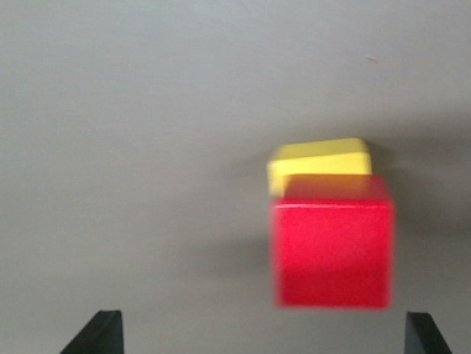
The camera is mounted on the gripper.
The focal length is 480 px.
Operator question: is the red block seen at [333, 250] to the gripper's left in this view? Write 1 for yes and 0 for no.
0
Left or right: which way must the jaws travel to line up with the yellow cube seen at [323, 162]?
The yellow cube seen at [323, 162] is positioned to the gripper's right.
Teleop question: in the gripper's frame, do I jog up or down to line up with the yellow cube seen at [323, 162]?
For pointing at the yellow cube seen at [323, 162], the required vertical shift in the gripper's own frame is up.
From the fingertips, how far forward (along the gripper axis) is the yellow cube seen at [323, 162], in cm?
Along where the gripper points, the separation between its tips and the yellow cube seen at [323, 162] is 10.4 cm.
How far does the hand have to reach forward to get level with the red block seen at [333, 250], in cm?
The along-axis distance from the fingertips to the red block seen at [333, 250] works out to 5.1 cm.
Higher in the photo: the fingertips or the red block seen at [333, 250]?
In the photo, the red block seen at [333, 250] appears higher than the fingertips.
